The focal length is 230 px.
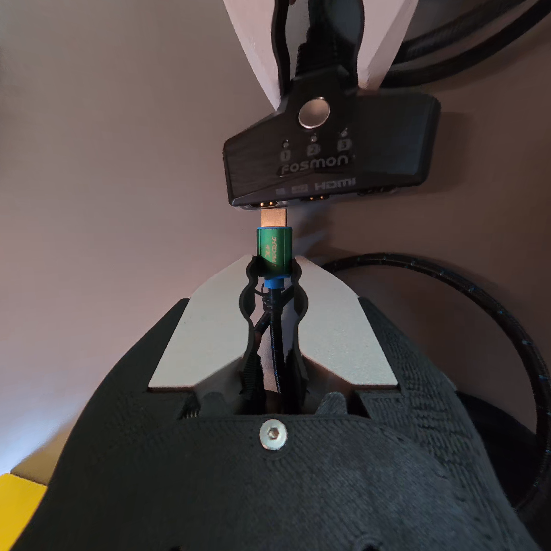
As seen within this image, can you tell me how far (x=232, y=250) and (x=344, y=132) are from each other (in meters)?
0.099

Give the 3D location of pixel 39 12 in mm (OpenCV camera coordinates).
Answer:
(-228, -255, 223)

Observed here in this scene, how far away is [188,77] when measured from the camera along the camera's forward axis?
6.88 inches

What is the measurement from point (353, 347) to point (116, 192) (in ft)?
0.730

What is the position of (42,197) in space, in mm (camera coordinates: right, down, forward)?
(-224, -76, 223)

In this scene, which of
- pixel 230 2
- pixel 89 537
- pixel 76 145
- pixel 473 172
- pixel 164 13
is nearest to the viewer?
pixel 89 537

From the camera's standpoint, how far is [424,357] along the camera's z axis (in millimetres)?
70

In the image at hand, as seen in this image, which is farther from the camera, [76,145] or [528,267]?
[76,145]

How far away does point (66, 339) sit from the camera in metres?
0.214

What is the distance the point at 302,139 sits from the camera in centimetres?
10.9

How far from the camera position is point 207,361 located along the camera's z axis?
69mm

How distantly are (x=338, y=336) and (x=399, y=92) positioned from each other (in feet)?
0.338

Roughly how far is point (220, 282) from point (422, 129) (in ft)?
0.344

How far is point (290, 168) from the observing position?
0.362ft

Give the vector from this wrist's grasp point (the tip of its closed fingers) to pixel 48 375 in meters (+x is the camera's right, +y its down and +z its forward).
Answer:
(-0.216, 0.105, 0.077)

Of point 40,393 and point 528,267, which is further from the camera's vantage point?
point 40,393

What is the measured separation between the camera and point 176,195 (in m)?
0.179

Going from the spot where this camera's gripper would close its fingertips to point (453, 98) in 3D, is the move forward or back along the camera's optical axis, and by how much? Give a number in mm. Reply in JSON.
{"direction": "back", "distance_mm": 18}

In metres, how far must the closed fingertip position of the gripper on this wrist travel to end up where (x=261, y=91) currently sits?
0.117

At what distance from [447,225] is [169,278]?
0.188m

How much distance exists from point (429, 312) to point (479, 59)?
5.31 inches

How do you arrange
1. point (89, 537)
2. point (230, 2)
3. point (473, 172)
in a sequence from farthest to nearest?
1. point (473, 172)
2. point (230, 2)
3. point (89, 537)

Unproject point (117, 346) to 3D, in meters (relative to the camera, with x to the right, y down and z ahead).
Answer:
(-0.134, 0.060, 0.196)

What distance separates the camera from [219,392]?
6.6cm

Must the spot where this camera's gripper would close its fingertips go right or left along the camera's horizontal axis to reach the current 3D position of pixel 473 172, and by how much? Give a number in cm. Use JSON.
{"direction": "right", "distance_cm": 10.6}

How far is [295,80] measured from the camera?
11.4 cm

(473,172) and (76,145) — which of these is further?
(76,145)
